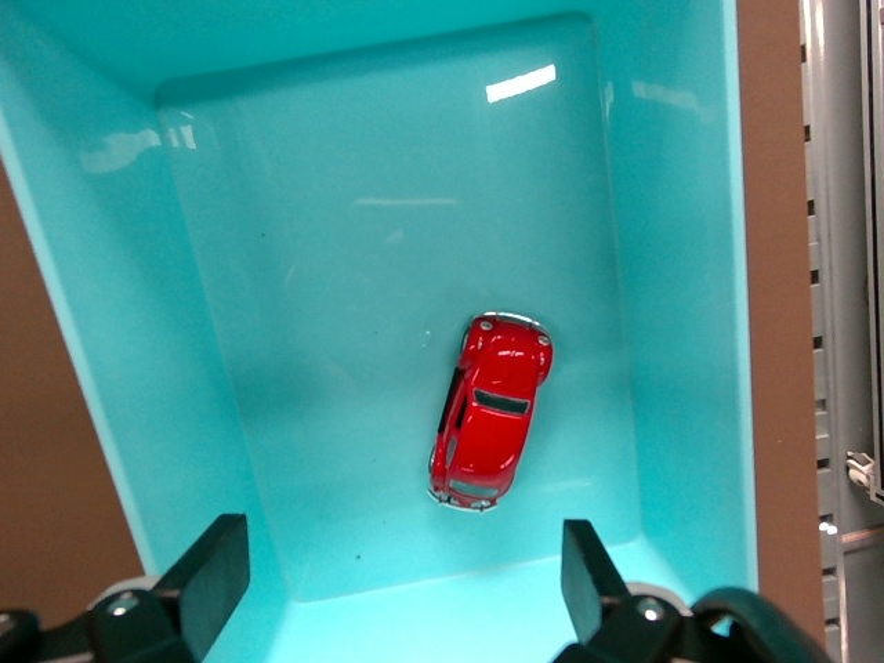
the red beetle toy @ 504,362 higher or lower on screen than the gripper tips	higher
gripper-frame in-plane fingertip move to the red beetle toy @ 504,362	4 cm to the right; 3 cm up
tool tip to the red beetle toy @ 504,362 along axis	11 cm
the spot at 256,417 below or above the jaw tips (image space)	above
